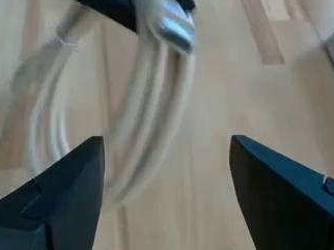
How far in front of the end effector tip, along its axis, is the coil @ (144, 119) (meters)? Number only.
0.020

